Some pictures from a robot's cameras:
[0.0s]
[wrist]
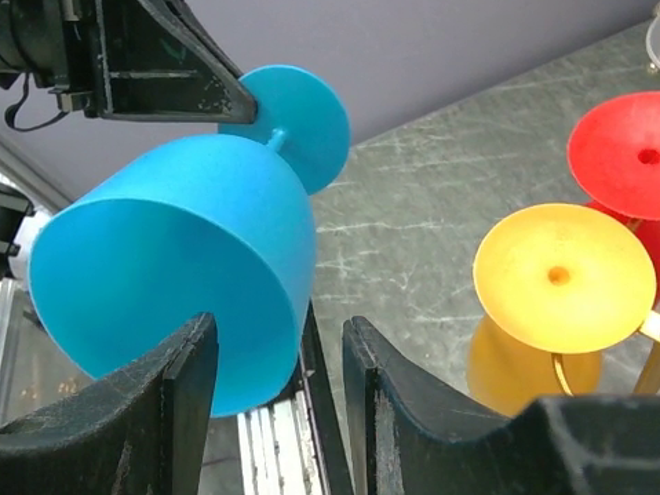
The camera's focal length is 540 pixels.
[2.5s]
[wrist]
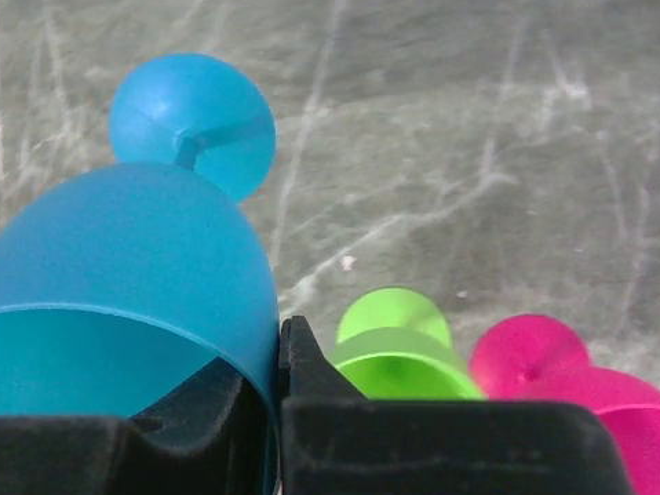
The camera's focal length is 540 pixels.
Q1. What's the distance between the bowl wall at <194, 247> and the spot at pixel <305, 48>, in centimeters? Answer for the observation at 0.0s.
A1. 57.9 cm

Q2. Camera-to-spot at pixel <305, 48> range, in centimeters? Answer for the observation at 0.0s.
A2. 72.1 cm

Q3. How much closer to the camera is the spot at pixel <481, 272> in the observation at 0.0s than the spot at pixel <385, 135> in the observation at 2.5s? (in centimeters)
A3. 9.3 cm

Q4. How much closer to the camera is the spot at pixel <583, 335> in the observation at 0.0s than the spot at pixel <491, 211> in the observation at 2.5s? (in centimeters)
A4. 11.3 cm

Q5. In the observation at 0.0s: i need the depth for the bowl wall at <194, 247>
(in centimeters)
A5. 20.5 cm

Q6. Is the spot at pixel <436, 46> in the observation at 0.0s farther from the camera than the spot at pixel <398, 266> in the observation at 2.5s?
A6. yes

